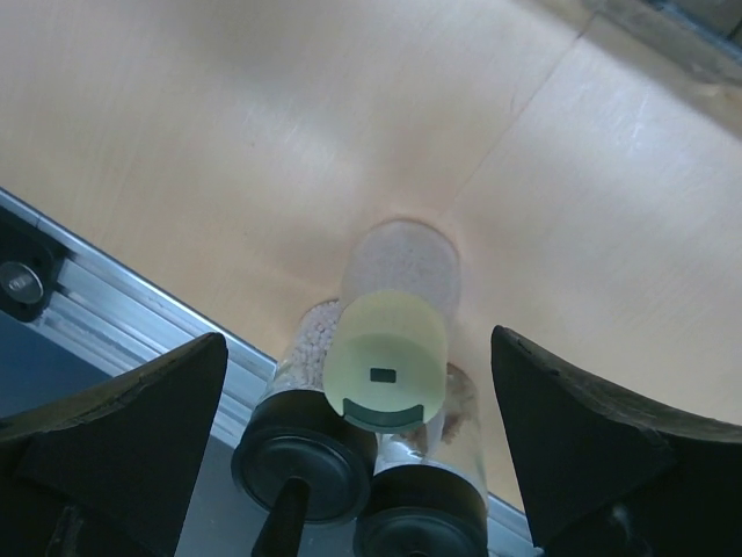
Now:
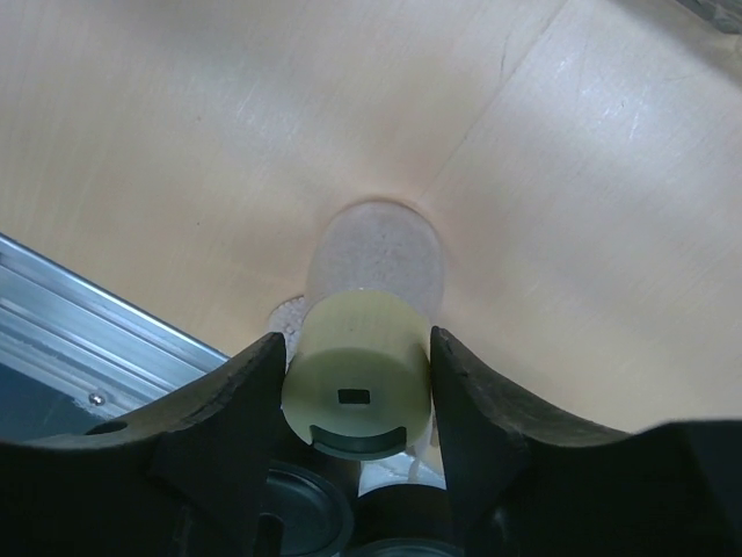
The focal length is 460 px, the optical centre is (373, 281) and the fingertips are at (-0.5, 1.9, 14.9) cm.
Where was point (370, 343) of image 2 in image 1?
[400, 332]
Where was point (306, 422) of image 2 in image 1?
[340, 395]
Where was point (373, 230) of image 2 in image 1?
[401, 244]
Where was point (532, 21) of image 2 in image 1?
[537, 71]
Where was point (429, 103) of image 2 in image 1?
[449, 136]
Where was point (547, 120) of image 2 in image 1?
[553, 150]
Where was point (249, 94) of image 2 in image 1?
[296, 126]
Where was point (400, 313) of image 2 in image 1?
[425, 312]
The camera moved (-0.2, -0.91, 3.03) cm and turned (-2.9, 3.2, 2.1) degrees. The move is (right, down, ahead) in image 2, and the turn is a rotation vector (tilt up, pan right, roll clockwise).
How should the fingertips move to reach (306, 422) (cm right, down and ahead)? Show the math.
Same point in image 1: (340, 395)
Lens distortion: small
Corrected for the turn = (340, 395) rotated by (2.9, -3.2, -2.1) degrees = (318, 373)
Shift in y = 373 - 422 = -49 px
Pixels from centre = 373 - 281 = 92 px
Depth = (focal length * move down - pixels from centre * move ahead) / shift = (460 * (-0.91) - 92 * 3.03) / (-49) = (-418.6 - 278.76) / (-49) = -697.36 / (-49) = 14.2 cm
Right of the camera = (x - centre x) * depth / focal length = (306 - 373) * 14.2 / 460 = -2.1 cm
Down from the camera = (y - centre y) * depth / focal length = (422 - 281) * 14.2 / 460 = 4.4 cm
From the fingertips = (right, down, depth) - fingertips = (-2.1, 4.4, 14.2) - (-0.5, 1.9, 14.9) = (-1.6, 2.5, -0.7) cm
Would the fingertips close on that exact spot? maybe
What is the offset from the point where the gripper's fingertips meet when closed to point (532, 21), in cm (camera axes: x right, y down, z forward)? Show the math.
Same point in image 1: (537, 71)
Lens distortion: small
Corrected for the turn = (537, 71) rotated by (2.9, -3.2, -2.1) degrees = (504, 41)
Shift in x = 504 - 532 = -28 px
Pixels from centre = 504 - 373 = 131 px
Depth = (focal length * move right - pixels from centre * move ahead) / shift = (460 * (-0.2) - 131 * 3.03) / (-28) = (-92 - 396.93) / (-28) = -488.93 / (-28) = 17.5 cm
Right of the camera = (x - centre x) * depth / focal length = (532 - 373) * 17.5 / 460 = 6.0 cm
Down from the camera = (y - centre y) * depth / focal length = (21 - 281) * 17.5 / 460 = -9.9 cm
From the fingertips = (right, down, depth) - fingertips = (6.0, -9.9, 17.5) - (-0.5, 1.9, 14.9) = (6.5, -11.8, 2.6) cm
Would the fingertips close on that exact spot? no
